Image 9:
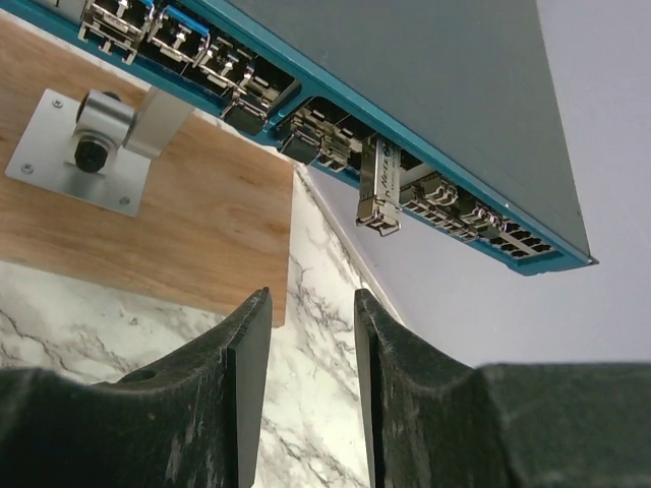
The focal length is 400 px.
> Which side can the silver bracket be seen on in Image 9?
left
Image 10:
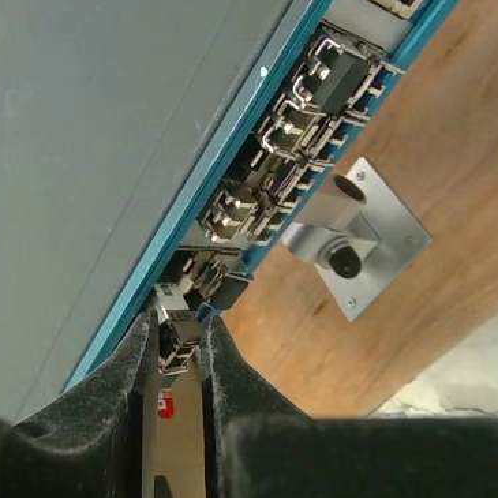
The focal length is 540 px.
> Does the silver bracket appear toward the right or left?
right
